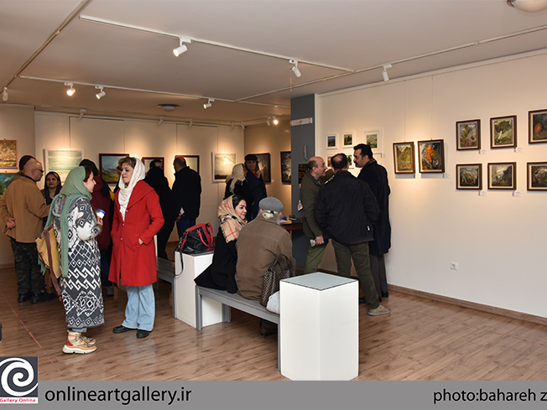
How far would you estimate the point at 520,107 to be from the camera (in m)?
5.07

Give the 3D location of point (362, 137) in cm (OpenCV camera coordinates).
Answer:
(138, -105, 685)

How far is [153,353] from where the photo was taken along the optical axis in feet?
13.5

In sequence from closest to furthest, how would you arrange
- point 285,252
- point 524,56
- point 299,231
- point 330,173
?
1. point 285,252
2. point 524,56
3. point 330,173
4. point 299,231

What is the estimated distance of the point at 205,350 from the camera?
4.18 m

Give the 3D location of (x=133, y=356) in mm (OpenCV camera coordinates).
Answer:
(-1268, 1378, 4038)

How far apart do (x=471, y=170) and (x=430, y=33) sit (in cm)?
196

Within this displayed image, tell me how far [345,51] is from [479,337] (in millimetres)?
3349

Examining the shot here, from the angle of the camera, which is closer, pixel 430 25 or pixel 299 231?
pixel 430 25

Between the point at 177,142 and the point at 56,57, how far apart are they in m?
5.88

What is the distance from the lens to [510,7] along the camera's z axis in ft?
12.2

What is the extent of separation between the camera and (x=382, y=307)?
5.29 m

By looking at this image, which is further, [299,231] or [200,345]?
[299,231]

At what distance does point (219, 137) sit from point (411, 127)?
652cm

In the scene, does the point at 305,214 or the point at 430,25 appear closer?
the point at 430,25

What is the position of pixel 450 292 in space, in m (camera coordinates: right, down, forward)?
(2.32, 1.14, 5.80)

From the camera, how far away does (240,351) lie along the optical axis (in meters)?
4.13

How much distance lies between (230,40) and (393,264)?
390 cm

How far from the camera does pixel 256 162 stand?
792cm

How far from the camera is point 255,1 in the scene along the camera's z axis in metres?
3.54

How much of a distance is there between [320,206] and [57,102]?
19.0 ft

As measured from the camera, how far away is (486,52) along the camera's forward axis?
503cm

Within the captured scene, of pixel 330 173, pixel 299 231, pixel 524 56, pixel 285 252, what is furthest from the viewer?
pixel 299 231
